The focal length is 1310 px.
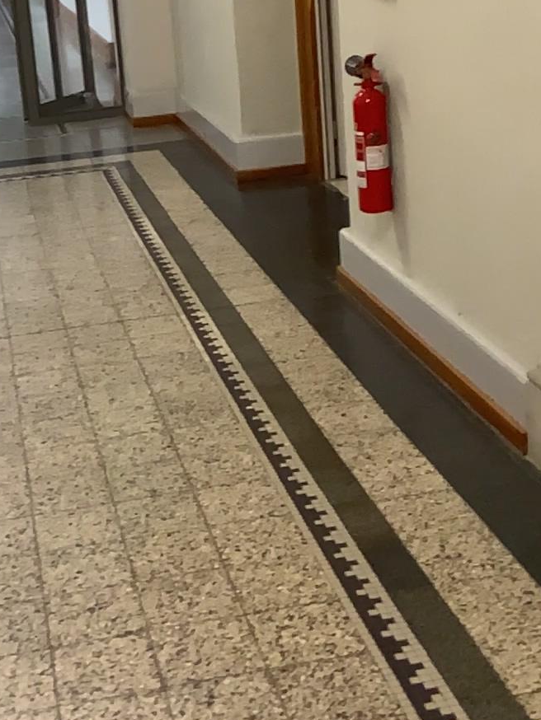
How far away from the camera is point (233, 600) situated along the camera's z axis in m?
2.85

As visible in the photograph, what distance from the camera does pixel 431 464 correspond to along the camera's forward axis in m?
3.41

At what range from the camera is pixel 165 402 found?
3.91m

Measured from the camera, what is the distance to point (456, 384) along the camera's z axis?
385 centimetres

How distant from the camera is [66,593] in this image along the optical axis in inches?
114

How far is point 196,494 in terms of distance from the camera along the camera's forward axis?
131 inches

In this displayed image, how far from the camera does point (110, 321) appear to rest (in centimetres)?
460

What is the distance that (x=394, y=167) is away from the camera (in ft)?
13.8
